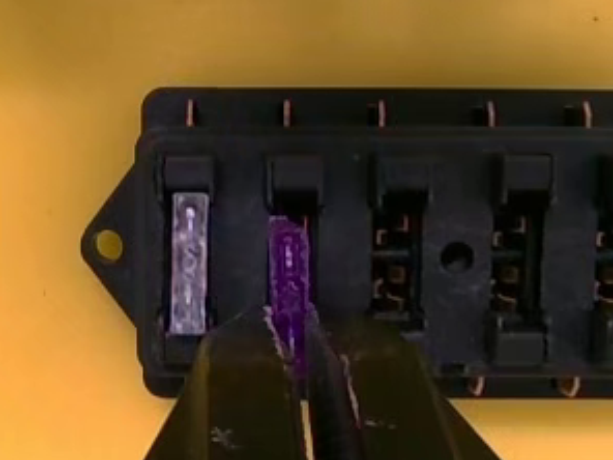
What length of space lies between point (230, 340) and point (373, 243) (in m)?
0.033

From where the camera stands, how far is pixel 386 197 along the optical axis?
0.111 meters

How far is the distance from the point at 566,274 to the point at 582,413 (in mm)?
37

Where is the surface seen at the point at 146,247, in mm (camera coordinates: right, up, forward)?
(-22, -3, 108)

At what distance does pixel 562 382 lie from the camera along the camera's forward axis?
0.434 ft

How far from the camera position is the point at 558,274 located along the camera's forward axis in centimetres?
11.6

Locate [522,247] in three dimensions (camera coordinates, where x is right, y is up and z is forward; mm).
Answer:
(30, -3, 117)

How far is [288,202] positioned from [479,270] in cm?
2.8

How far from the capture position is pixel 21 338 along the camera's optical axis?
13.1 centimetres

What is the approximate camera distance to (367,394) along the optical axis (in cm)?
7.3

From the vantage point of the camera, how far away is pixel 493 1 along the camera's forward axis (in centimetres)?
13.8

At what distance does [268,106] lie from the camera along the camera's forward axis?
0.413ft

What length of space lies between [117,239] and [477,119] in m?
0.060

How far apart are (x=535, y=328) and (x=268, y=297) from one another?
37mm

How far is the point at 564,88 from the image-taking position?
5.51 inches

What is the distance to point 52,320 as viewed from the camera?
0.430ft

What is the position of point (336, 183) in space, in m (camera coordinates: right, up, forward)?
(0.004, 0.006, 0.111)

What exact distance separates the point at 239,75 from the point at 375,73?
2.3cm
